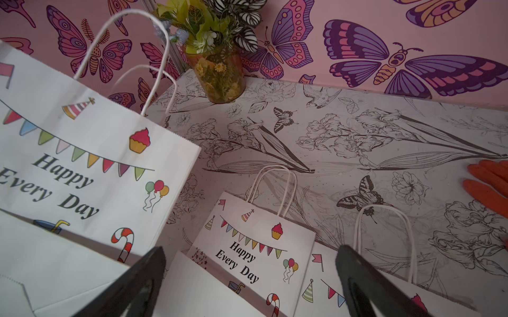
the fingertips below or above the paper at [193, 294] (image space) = above
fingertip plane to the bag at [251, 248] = 0.160 metres
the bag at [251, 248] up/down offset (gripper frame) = down 0.201 metres
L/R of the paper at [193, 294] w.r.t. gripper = left
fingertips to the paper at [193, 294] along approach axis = 0.104 metres
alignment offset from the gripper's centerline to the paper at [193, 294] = left 0.094 metres, down 0.233 metres
